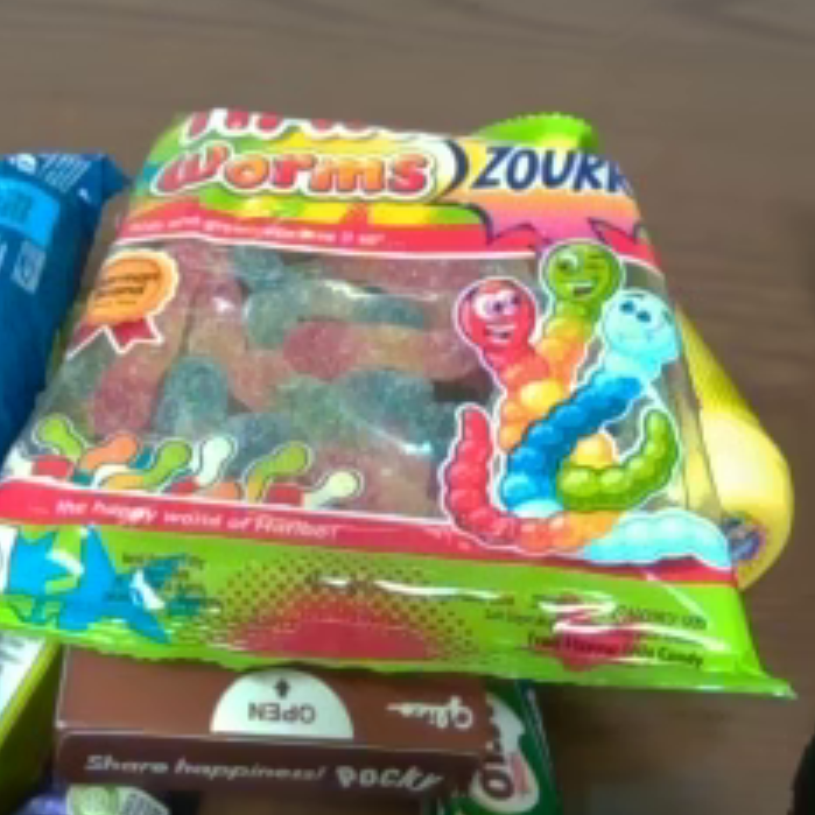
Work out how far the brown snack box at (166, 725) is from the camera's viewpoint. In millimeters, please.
191 mm from the camera.
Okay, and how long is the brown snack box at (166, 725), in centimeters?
close to 7.4 cm
